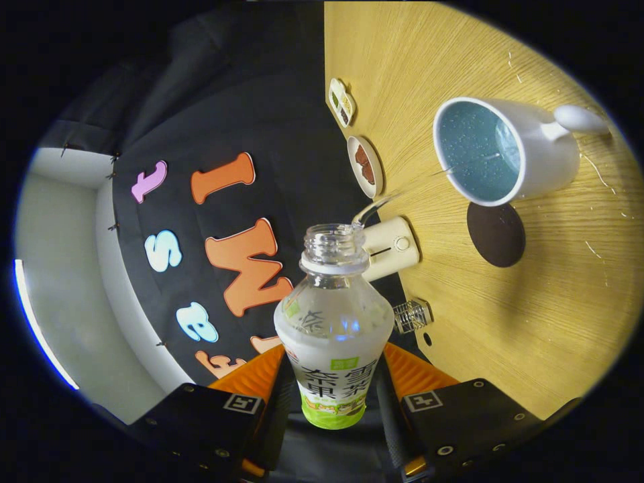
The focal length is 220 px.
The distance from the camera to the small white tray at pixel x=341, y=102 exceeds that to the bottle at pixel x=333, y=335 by 0.39 m.
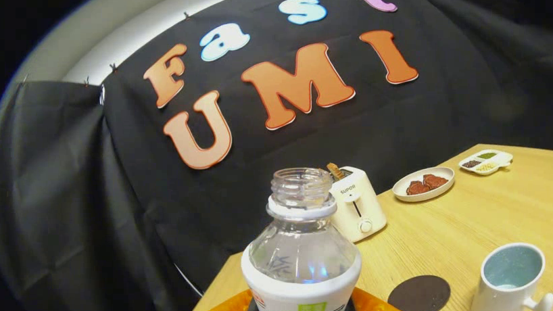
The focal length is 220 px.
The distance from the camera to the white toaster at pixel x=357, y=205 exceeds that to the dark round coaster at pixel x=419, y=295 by 0.24 m.
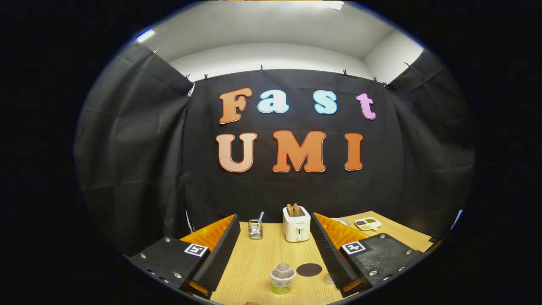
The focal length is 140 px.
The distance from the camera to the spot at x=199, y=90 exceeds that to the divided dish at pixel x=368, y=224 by 0.40 m.
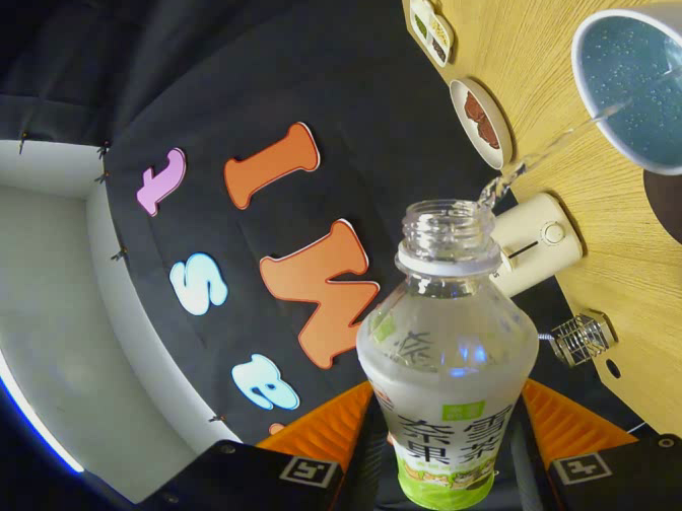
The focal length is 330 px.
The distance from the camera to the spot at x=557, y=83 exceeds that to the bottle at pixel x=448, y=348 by 0.14 m.
